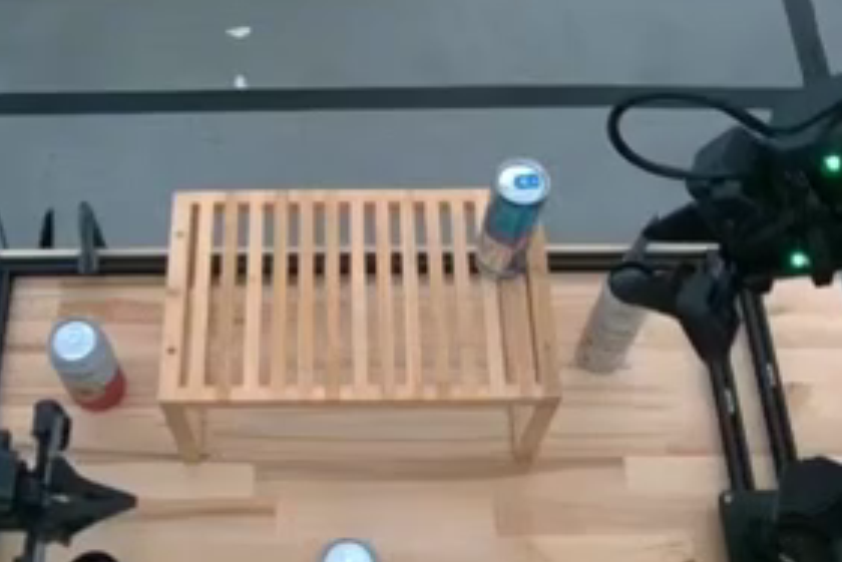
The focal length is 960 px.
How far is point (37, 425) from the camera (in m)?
0.87
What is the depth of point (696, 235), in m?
0.73
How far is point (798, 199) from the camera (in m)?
0.62
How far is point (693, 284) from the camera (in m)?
0.63
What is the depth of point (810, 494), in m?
0.89
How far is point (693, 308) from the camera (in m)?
0.62
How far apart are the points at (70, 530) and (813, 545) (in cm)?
70.6
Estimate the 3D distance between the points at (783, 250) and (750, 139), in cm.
7.6
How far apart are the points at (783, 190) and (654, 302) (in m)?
0.11
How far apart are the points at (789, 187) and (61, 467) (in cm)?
62.4
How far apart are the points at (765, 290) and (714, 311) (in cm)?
7.1
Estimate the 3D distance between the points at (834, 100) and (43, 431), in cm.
66.7
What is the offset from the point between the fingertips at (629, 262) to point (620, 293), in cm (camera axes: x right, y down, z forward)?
-1.4, 2.6, -2.4
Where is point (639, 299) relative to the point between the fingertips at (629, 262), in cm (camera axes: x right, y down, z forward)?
-0.4, 3.2, -3.4
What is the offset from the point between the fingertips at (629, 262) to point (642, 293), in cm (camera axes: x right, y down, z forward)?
-0.4, 2.8, -4.3
